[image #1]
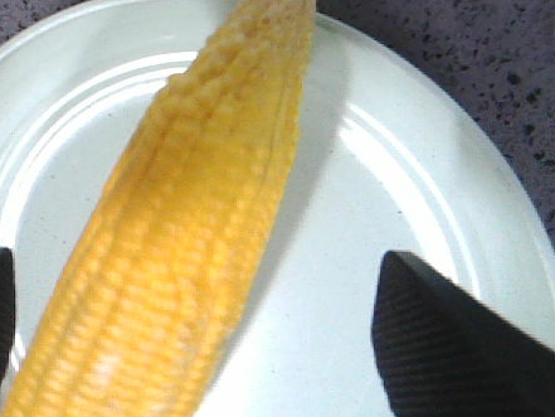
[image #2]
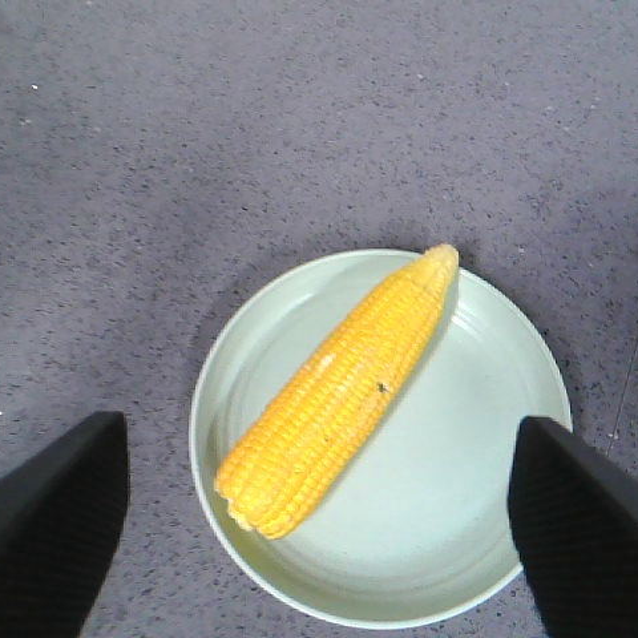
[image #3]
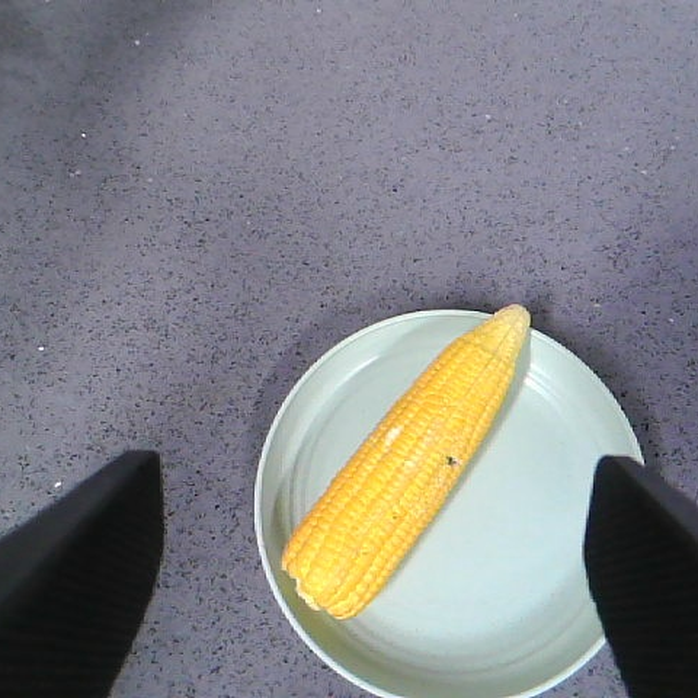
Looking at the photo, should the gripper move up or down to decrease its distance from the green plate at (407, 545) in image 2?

Down

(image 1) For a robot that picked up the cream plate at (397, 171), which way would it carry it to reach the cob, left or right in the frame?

Left

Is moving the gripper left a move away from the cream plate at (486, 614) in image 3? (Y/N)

Y

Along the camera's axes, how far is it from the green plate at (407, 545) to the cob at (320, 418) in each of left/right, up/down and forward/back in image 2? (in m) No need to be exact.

0.04m to the left, 0.07m up and 0.01m back

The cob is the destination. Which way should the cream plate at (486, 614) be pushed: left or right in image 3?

Left

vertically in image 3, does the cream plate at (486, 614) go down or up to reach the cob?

Up

